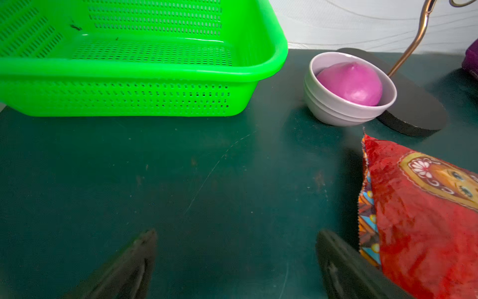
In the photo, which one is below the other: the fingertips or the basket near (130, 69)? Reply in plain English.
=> The fingertips appear below the basket near (130, 69) in the photo.
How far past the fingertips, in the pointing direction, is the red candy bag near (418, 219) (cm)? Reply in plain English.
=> In the gripper's forward direction, the gap from the tips to the red candy bag near (418, 219) measures 3.2 cm.
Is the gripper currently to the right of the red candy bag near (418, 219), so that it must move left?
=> No
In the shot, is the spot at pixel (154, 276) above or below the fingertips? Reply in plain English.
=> The spot at pixel (154, 276) appears below the fingertips in the shot.
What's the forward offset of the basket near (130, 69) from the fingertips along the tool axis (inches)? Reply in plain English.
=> The approach-axis offset between the TCP and the basket near (130, 69) is 4.3 in.
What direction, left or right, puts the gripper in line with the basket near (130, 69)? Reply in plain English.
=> The basket near (130, 69) lies to the gripper's left.
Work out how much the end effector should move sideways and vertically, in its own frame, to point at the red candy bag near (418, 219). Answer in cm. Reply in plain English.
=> The sideways and vertical offset from the gripper's axis to the red candy bag near (418, 219) is 14.7 cm right and 2.3 cm down.
